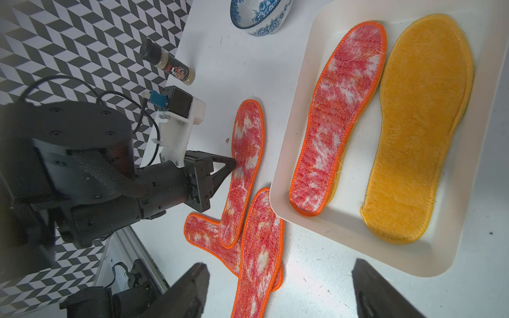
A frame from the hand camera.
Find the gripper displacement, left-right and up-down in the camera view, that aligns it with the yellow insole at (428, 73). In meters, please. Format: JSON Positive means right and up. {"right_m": 0.172, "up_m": 0.086}
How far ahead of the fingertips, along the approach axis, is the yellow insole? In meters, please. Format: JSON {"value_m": 0.151}
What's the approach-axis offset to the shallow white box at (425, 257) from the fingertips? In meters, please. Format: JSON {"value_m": 0.058}
